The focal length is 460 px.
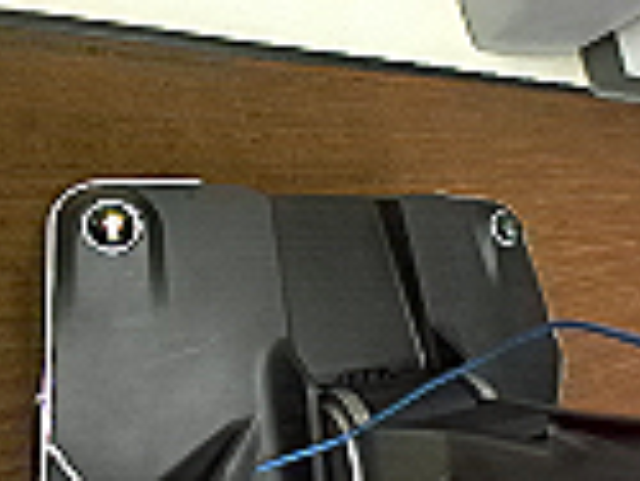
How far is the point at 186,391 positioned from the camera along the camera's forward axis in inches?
17.84

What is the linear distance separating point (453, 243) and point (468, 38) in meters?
0.67

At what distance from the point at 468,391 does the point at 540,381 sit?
0.789ft

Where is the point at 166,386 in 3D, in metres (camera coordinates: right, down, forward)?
(-0.147, 0.140, 0.448)

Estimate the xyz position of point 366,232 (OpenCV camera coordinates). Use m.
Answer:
(0.065, -0.011, 0.654)

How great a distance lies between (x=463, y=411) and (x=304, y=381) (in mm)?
160

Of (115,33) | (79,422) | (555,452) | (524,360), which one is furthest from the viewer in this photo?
(115,33)

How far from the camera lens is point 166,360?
455mm

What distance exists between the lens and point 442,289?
61.7cm

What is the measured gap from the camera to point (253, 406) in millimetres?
465

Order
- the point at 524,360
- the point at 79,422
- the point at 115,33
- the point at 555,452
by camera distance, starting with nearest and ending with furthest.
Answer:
the point at 555,452 < the point at 79,422 < the point at 524,360 < the point at 115,33

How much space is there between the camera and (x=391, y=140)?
2.612ft

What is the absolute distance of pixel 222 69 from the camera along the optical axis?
31.80 inches

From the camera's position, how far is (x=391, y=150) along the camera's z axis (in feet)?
2.56

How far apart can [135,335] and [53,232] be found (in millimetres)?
125

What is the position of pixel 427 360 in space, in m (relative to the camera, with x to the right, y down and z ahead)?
(0.136, 0.152, 0.586)

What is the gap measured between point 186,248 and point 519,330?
18.30 inches

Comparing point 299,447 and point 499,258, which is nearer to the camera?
point 299,447

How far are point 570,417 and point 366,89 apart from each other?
649 millimetres

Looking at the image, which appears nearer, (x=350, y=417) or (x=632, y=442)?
(x=632, y=442)

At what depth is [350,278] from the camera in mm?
607

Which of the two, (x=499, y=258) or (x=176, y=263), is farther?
(x=499, y=258)

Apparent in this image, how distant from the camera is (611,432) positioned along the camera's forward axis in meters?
0.29
